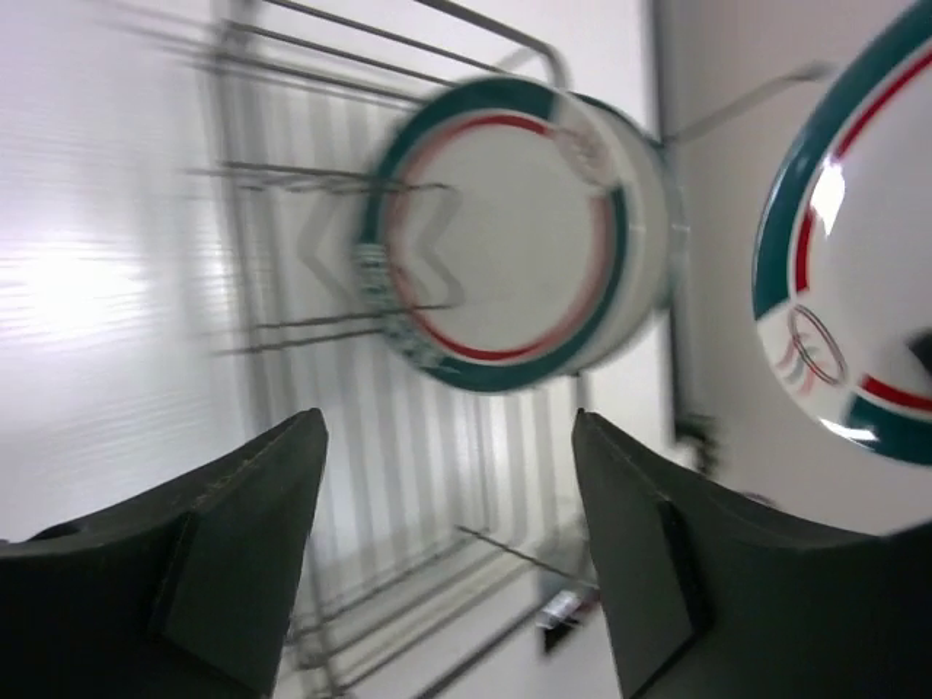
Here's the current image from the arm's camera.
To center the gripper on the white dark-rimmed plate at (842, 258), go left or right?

Right.

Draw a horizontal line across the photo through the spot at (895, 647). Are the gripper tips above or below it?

Above.

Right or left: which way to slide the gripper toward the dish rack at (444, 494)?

Left.

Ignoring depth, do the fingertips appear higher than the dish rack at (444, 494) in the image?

Yes.

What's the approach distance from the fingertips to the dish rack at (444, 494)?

13.7 cm.

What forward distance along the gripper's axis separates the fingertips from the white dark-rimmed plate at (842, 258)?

10.2 cm.

